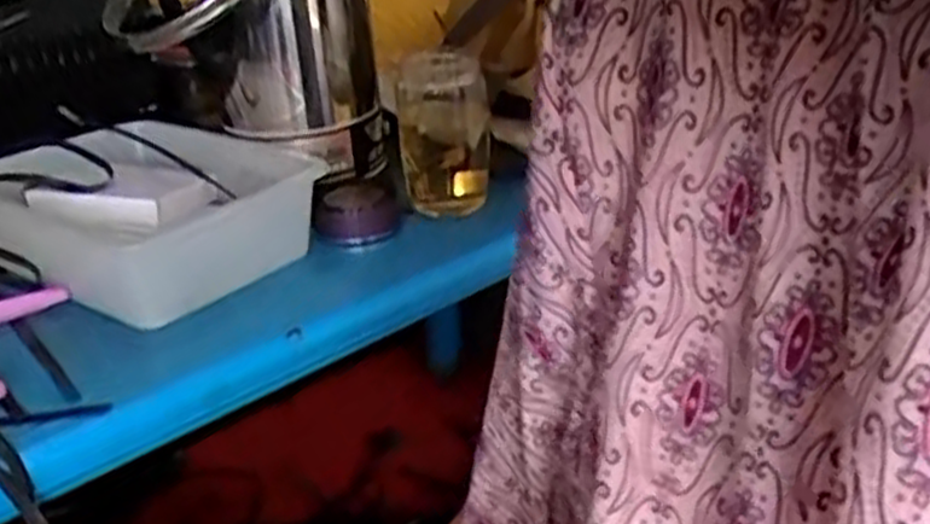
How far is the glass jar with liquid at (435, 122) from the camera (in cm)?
83.9
